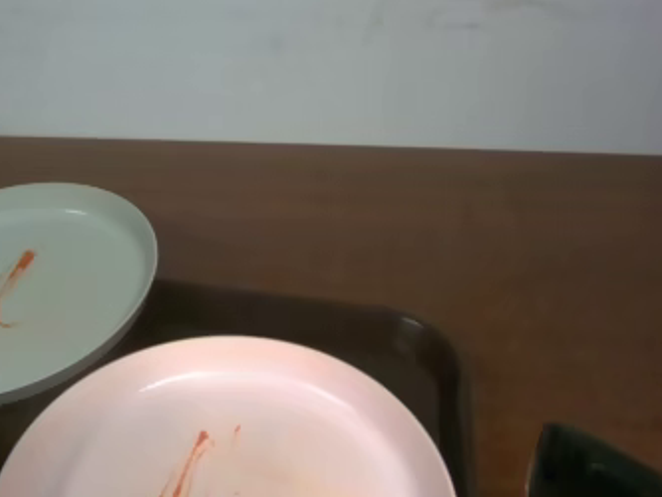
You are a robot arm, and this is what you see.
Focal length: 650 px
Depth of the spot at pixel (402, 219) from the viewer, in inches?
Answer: Around 20.3in
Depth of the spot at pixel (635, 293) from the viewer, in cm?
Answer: Around 44.7cm
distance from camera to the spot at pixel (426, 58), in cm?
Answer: Around 59.3cm
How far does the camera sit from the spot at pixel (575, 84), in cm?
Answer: Around 60.5cm
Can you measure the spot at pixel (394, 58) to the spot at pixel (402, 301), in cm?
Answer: Around 26.5cm
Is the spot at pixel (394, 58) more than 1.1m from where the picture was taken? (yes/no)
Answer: No
